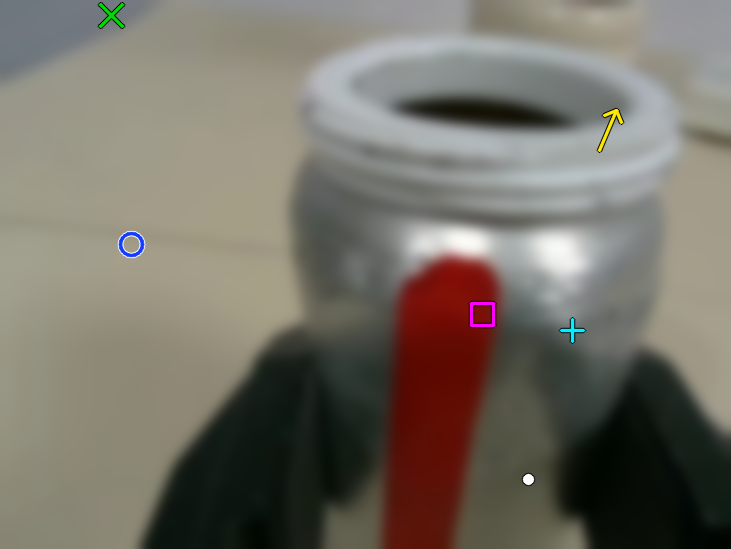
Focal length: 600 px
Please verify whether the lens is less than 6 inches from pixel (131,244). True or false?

False

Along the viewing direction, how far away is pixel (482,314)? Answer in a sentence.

It's roughly 2.3 inches from the lens.

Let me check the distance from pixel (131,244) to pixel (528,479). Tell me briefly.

About 8.6 inches.

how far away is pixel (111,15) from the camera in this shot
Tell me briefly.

Roughly 26.7 inches.

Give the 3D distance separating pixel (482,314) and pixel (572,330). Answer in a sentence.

The distance is about 0.4 inches.

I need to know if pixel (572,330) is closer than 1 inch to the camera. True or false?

False

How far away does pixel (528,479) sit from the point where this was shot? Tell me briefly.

About 2.7 inches from the camera.

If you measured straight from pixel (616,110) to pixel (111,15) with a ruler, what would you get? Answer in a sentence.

I get 28.7 inches.

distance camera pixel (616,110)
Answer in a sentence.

It's 2.8 inches away.

